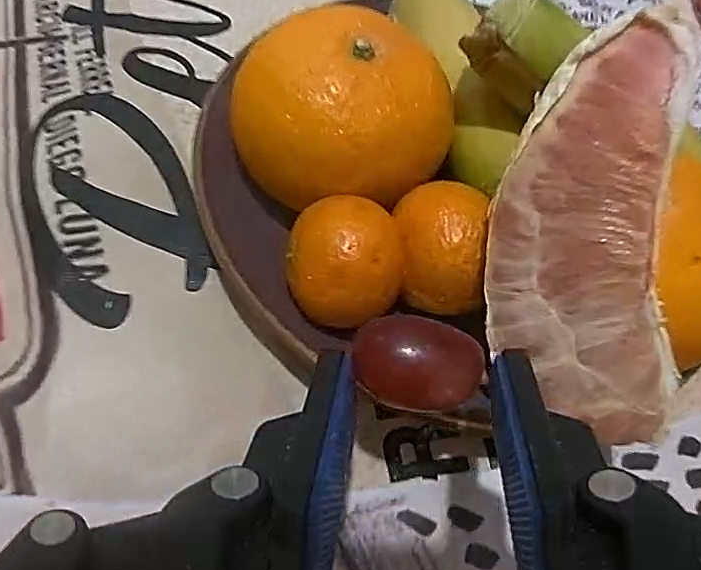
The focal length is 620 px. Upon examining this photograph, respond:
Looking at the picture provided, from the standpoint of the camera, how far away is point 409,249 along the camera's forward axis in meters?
0.158

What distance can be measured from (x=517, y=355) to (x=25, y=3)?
11.41 inches

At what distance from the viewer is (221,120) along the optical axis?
0.621 feet

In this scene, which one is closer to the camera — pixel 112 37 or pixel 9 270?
pixel 9 270

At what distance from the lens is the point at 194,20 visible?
0.863ft

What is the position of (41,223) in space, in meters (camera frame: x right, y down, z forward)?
(-0.100, -0.017, 0.180)

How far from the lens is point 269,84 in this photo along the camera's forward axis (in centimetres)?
15.8

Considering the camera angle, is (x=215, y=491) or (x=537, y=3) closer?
(x=215, y=491)

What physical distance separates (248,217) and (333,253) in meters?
0.039

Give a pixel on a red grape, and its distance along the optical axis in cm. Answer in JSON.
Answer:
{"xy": [417, 361], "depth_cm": 12.1}

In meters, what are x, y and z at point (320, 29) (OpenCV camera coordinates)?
(-0.010, -0.070, 0.160)

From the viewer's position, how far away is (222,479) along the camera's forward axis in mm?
84

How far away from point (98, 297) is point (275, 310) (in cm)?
5.8

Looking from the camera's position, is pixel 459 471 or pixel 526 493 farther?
pixel 459 471

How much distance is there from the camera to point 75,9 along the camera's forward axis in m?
0.261

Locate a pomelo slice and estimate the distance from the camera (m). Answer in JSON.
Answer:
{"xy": [591, 218], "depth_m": 0.127}

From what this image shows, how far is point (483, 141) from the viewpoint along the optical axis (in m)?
0.183

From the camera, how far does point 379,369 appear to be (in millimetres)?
123

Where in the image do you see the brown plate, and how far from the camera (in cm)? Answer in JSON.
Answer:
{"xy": [219, 207], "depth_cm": 17.2}

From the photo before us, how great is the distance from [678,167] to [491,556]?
4.51 inches
